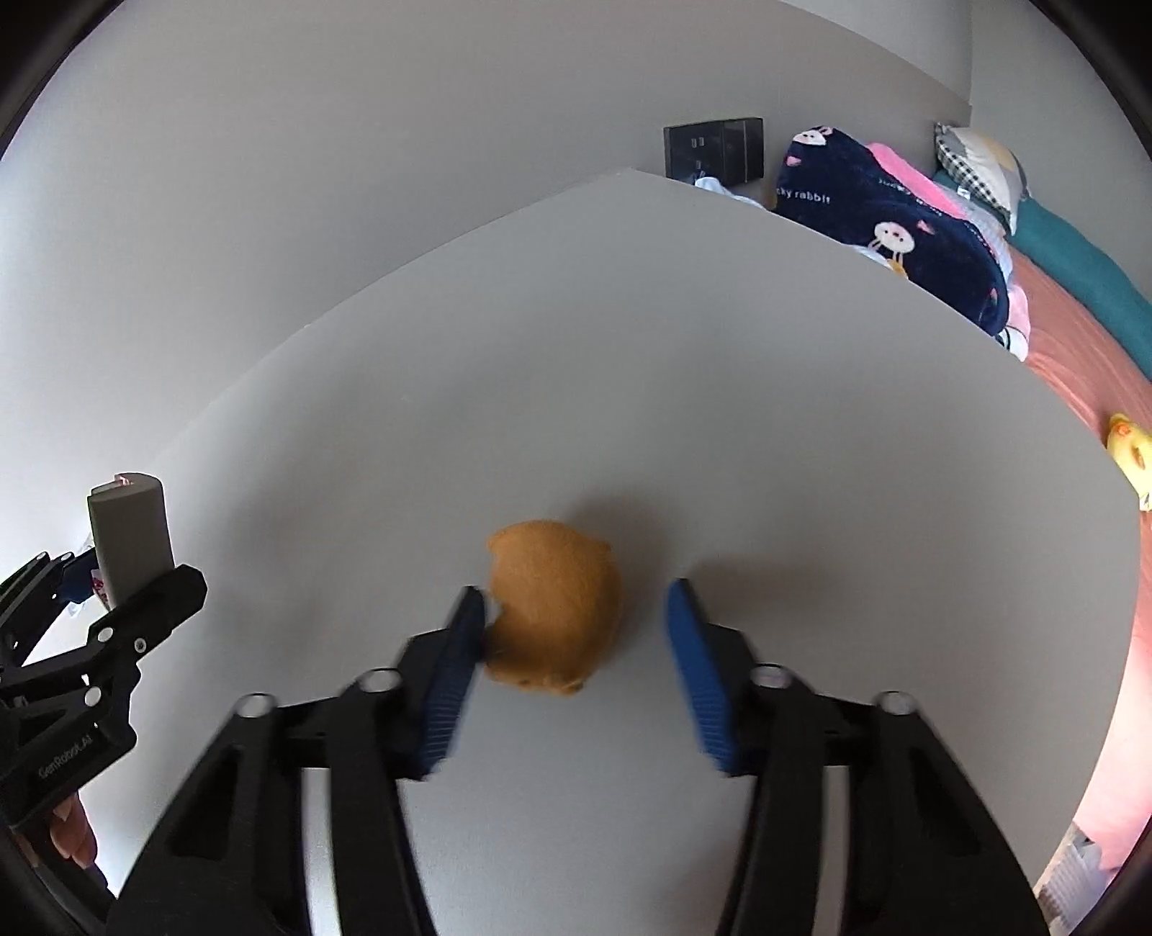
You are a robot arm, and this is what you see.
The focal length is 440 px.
the navy blanket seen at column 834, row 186 depth: 33.6 cm
required jaw opening for the orange plush toy seen at column 558, row 590: 3.1 cm
spatial distance the orange plush toy seen at column 558, row 590 to the navy blanket seen at column 834, row 186: 50.1 cm
